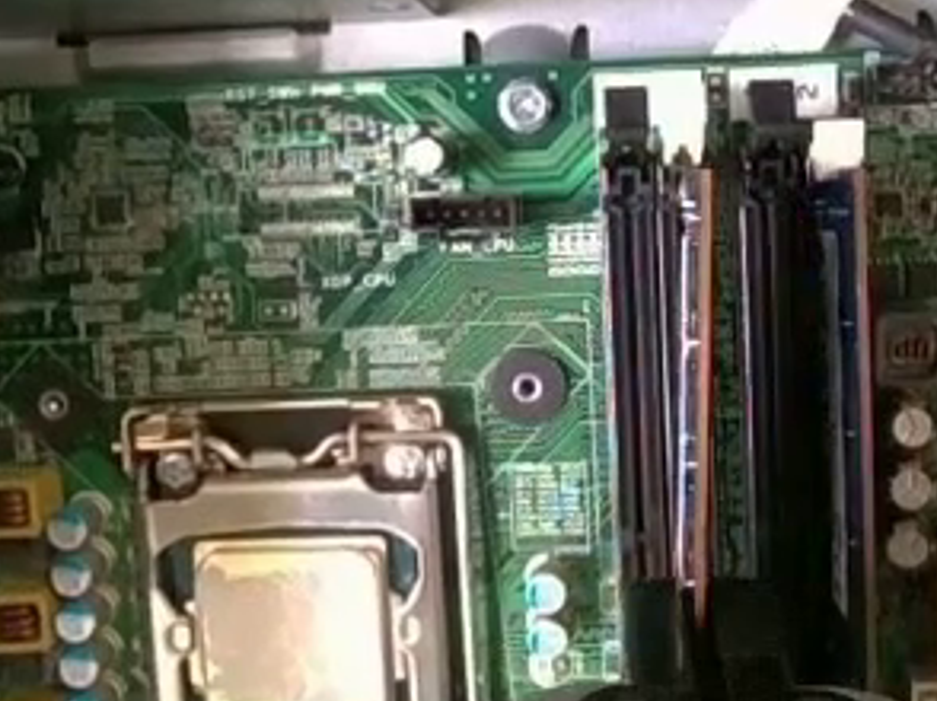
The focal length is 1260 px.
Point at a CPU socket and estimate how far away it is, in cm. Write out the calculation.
Location: (304, 517)
Edge pixels: (152, 605), (469, 567)
Apparent size = √((469 - 152)² + (605 - 567)²) = 319 px
Real size ≈ 5.0 cm
Depth = focal length · real size / apparent size = 1260 · 5.0 / 319 = 19.7 cm
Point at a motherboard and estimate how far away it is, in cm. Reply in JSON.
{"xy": [65, 447], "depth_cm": 19.9}
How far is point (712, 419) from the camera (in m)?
0.181
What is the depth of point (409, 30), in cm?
20.0
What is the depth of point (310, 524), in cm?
19.5
